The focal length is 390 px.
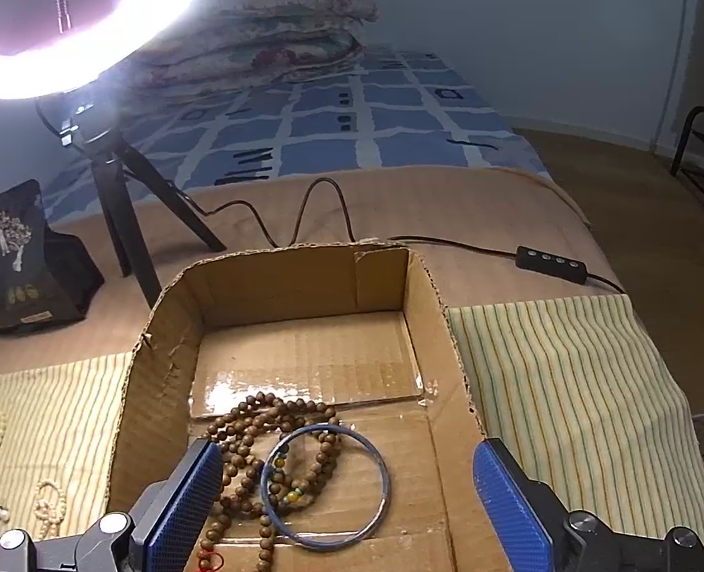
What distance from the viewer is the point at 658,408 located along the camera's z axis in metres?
0.208

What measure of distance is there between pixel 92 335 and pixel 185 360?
144 mm

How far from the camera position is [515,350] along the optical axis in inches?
10.10

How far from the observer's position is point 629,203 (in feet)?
3.481

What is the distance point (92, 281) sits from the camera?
344mm

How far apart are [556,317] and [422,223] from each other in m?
0.162

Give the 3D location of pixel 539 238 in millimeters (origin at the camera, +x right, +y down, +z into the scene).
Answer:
(188, -52, 361)

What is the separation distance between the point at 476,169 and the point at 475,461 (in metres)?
0.439

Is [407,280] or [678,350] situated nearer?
[407,280]

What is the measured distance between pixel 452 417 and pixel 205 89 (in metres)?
1.036

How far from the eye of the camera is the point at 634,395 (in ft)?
0.716

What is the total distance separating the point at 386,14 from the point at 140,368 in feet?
4.782

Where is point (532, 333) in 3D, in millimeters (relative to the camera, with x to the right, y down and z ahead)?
(135, 32, 267)

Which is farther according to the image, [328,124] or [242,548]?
[328,124]

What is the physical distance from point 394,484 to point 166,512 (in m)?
0.153

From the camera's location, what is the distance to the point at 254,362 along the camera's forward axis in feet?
0.846

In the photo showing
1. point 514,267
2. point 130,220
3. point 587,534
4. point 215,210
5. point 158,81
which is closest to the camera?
point 587,534

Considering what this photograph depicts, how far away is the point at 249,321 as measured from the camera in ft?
0.924

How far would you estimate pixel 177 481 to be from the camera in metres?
0.082

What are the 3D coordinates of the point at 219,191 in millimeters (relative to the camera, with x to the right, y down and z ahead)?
(-167, -124, 469)

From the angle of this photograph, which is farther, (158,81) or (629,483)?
(158,81)

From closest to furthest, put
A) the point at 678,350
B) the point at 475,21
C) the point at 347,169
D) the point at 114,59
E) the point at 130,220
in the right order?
the point at 114,59 → the point at 130,220 → the point at 347,169 → the point at 678,350 → the point at 475,21

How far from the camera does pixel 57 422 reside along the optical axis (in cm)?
23.3
